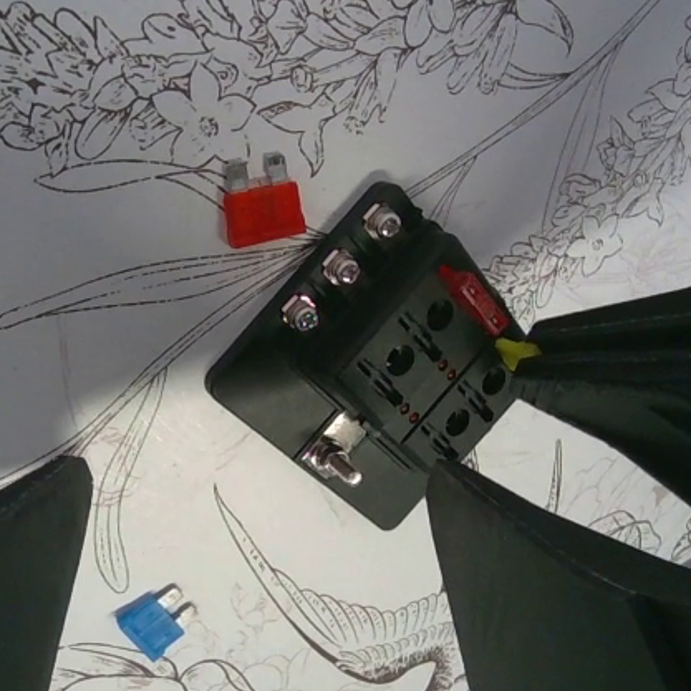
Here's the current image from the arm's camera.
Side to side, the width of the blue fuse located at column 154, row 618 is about 1.9 cm.
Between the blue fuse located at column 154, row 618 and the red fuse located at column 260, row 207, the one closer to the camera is the red fuse.
